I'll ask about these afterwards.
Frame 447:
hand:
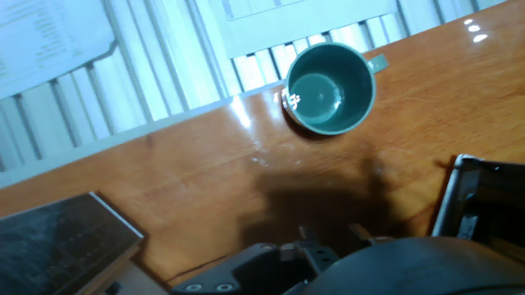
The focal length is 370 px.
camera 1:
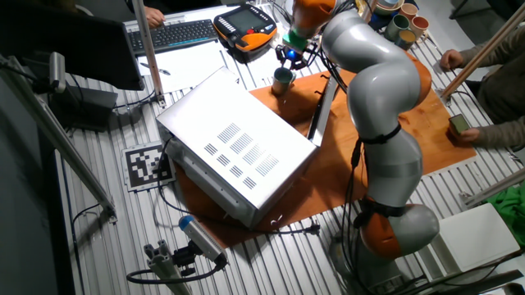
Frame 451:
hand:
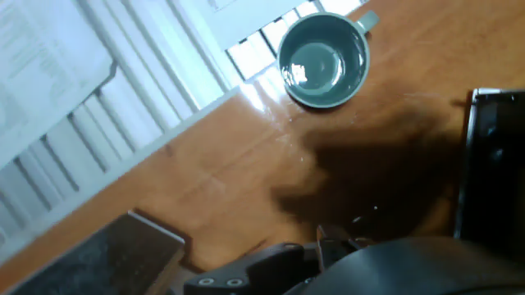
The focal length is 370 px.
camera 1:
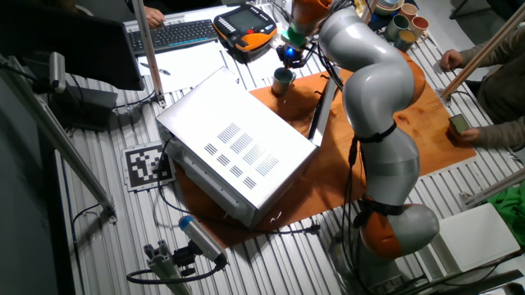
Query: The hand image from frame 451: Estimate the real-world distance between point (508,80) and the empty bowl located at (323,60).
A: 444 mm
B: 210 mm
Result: B: 210 mm
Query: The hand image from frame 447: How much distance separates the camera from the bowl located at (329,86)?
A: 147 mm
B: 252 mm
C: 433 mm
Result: C: 433 mm
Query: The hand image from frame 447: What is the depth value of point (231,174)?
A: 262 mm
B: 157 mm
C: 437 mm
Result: C: 437 mm
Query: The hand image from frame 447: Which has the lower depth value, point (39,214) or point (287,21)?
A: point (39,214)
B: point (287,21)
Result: A: point (39,214)
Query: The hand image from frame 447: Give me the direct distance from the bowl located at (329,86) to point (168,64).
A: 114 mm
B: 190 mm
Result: B: 190 mm
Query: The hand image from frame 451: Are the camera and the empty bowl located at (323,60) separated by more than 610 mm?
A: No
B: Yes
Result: A: No
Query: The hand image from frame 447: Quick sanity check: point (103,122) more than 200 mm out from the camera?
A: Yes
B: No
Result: A: Yes
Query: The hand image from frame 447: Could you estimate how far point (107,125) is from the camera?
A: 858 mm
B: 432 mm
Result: B: 432 mm
